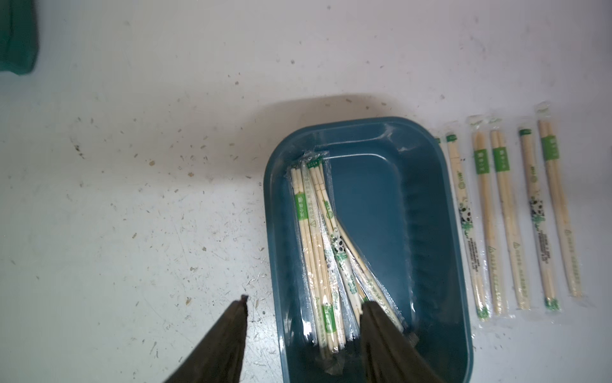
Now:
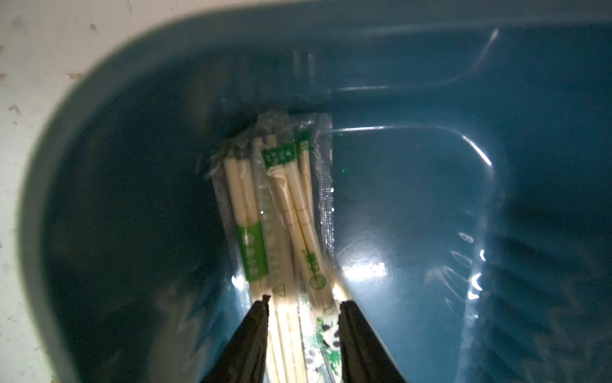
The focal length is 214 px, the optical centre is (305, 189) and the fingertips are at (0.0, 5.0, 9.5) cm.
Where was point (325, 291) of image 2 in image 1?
[332, 220]
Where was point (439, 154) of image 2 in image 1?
[374, 164]
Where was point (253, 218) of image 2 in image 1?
[301, 191]
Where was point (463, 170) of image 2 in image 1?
[385, 170]
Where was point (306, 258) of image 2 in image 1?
[324, 204]
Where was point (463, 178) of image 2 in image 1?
[386, 173]
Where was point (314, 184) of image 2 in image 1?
[324, 175]
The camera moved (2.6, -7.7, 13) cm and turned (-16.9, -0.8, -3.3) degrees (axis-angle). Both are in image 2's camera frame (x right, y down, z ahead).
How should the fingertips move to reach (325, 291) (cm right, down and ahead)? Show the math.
In image 1: (332, 220)
Lens distortion: small
Corrected for the turn = (332, 220) rotated by (16.9, 0.8, 3.3) degrees = (335, 158)
Disparity in y = 158 - 291 = -133 px
Pixels from centre = 158 - 189 = -31 px
Depth = (focal length * move down - pixels from centre * move ahead) / disparity = (214 * (-7.7) - (-31) * 13) / (-133) = (-1647.8 - (-403)) / (-133) = -1244.8 / (-133) = 9.4 cm
Right of the camera ~ 0.9 cm
Down from the camera ~ 4.2 cm
From the fingertips = (right, down, depth) - fingertips = (0.9, 4.2, 9.4) - (0.0, 5.0, 9.5) = (0.9, -0.8, -0.1) cm
If I closed now, would that point be between the fingertips? yes
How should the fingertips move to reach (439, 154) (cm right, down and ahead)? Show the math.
In image 1: (374, 164)
Lens distortion: small
Corrected for the turn = (374, 164) rotated by (16.9, 0.8, 3.3) degrees = (386, 100)
Disparity in y = 100 - 154 = -54 px
Pixels from centre = 100 - 189 = -89 px
Depth = (focal length * move down - pixels from centre * move ahead) / disparity = (214 * (-7.7) - (-89) * 13) / (-54) = (-1647.8 - (-1157)) / (-54) = -490.8 / (-54) = 9.1 cm
Right of the camera = (x - centre x) * depth / focal length = (439 - 305) * 9.1 / 214 = 5.7 cm
Down from the camera = (y - centre y) * depth / focal length = (154 - 189) * 9.1 / 214 = -1.5 cm
From the fingertips = (right, down, depth) - fingertips = (5.7, -1.5, 9.1) - (0.0, 5.0, 9.5) = (5.7, -6.5, -0.4) cm
If I closed now, would that point be between the fingertips? no
